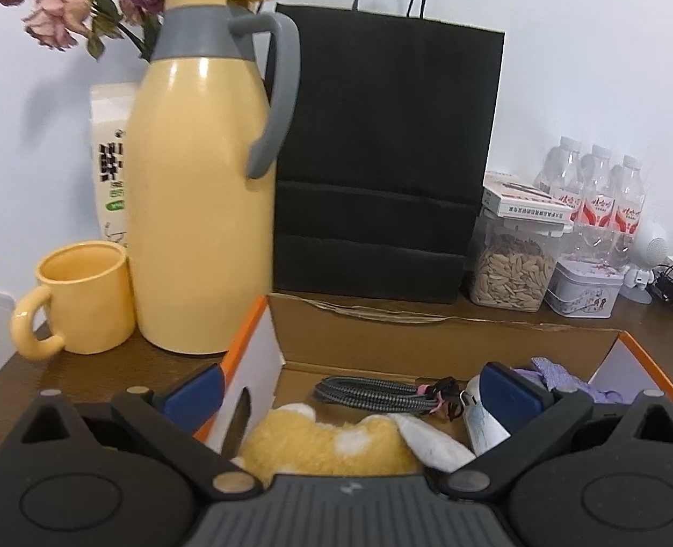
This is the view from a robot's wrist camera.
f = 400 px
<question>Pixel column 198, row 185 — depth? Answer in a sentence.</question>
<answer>Its depth is about 287 mm.</answer>
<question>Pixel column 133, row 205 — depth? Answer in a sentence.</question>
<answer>Its depth is about 299 mm.</answer>
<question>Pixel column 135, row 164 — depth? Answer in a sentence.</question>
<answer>Its depth is about 283 mm.</answer>
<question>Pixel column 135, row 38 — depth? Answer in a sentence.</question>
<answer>Its depth is about 346 mm.</answer>
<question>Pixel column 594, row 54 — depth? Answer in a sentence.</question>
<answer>Its depth is about 445 mm.</answer>
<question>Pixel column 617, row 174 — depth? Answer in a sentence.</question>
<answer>Its depth is about 503 mm.</answer>
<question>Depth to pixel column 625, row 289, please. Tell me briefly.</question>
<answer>Depth: 550 mm.</answer>
